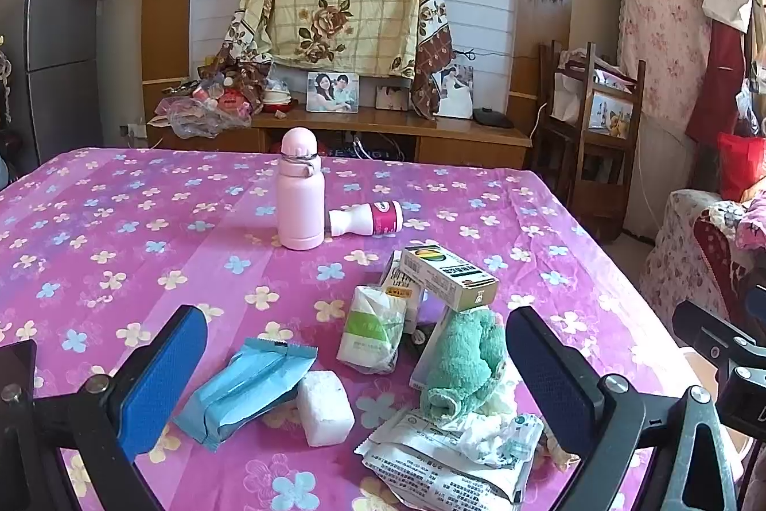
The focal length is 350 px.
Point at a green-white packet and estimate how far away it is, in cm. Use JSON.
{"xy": [369, 325], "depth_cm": 31.2}
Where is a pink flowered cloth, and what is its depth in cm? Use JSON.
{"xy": [68, 250], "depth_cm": 43.2}
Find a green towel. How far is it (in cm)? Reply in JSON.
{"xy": [464, 365], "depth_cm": 23.3}
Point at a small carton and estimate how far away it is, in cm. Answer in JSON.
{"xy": [447, 276], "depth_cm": 31.5}
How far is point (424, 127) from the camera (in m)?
1.514
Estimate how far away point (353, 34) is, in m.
1.512
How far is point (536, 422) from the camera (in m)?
0.195
